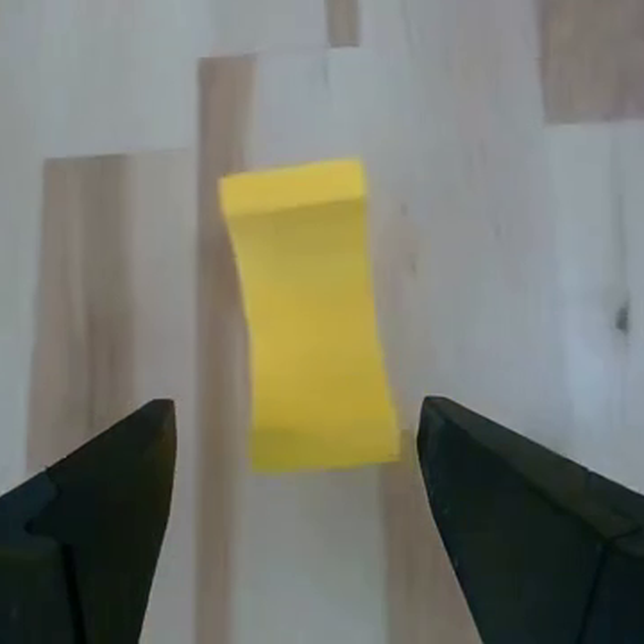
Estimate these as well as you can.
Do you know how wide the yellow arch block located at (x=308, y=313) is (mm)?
28
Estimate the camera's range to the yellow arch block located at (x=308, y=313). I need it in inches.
5
